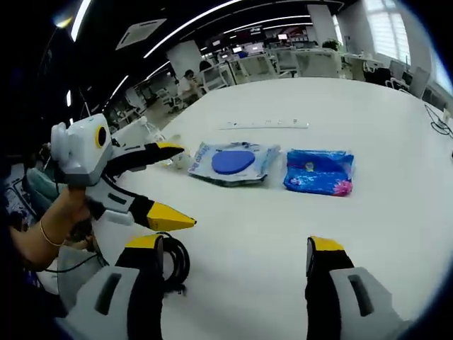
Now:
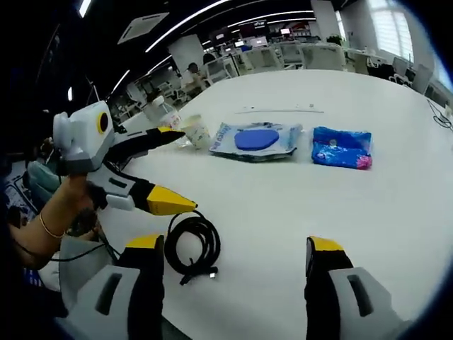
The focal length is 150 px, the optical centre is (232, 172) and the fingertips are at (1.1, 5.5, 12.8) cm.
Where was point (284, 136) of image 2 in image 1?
[260, 158]
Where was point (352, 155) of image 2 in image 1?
[330, 180]
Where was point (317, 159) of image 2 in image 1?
[290, 185]
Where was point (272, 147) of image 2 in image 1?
[246, 171]
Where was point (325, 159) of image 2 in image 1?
[299, 186]
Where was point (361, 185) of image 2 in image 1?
[338, 211]
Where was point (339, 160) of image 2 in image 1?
[314, 186]
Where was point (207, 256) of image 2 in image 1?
[178, 273]
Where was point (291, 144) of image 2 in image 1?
[263, 170]
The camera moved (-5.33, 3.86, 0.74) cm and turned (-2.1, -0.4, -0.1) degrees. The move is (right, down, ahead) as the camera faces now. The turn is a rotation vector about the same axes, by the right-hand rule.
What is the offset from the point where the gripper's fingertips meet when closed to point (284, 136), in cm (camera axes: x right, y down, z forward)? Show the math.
Match in image 1: (260, 158)
Lens distortion: too large to triangulate
Depth ≈ 31.2 cm
Right of the camera ≈ 11.4 cm
Down from the camera ≈ -8.1 cm
From the fingertips = (right, down, depth) - fingertips = (11.4, -8.1, 31.2) - (1.1, 5.5, 12.8) = (10.3, -13.6, 18.4) cm
Between the fingers? no
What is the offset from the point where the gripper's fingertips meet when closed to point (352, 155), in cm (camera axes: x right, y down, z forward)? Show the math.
Match in image 1: (330, 180)
Lens distortion: too large to triangulate
Depth ≈ 21.8 cm
Right of the camera ≈ 22.9 cm
Down from the camera ≈ -3.3 cm
From the fingertips = (right, down, depth) - fingertips = (22.9, -3.3, 21.8) - (1.1, 5.5, 12.8) = (21.8, -8.8, 9.0) cm
Between the fingers? no
